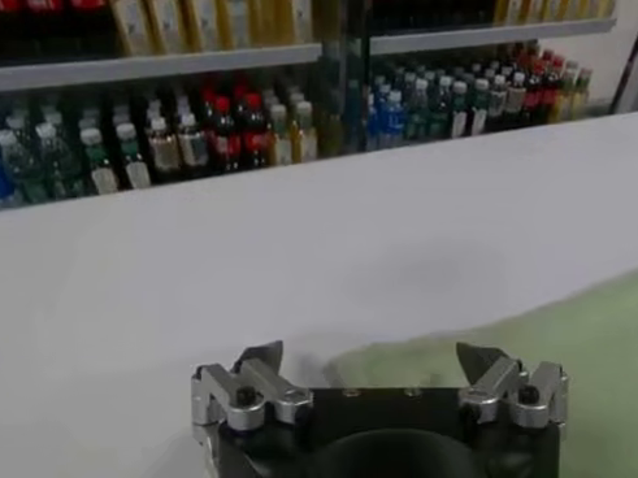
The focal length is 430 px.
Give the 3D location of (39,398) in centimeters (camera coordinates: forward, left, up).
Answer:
(22.2, 14.0, -8.0)

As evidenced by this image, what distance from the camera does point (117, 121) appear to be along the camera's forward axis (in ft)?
3.440

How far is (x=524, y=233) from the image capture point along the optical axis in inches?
12.76

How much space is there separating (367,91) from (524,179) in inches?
28.72

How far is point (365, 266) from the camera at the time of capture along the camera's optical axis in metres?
0.296

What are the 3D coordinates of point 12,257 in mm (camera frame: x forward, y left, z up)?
(306, 210, -13)

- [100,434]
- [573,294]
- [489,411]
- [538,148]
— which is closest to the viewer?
[489,411]

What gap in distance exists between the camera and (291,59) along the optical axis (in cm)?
102.7

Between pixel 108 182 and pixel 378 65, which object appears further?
pixel 378 65

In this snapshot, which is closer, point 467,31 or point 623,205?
point 623,205

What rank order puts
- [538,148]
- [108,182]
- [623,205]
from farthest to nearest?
[108,182] > [538,148] > [623,205]

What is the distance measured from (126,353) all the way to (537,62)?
1.506 metres

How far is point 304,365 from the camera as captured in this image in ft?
0.769

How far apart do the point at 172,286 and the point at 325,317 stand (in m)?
0.102

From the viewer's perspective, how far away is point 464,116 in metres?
1.283

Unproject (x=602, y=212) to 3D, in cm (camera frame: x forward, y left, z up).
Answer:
(34.6, -24.0, 2.3)

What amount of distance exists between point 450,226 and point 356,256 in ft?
0.273

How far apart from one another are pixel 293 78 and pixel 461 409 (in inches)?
47.77

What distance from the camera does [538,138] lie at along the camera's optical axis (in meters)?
0.456

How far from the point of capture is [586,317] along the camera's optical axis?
254 mm

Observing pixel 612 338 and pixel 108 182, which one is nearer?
pixel 612 338

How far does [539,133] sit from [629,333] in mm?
289

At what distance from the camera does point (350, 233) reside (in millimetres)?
326
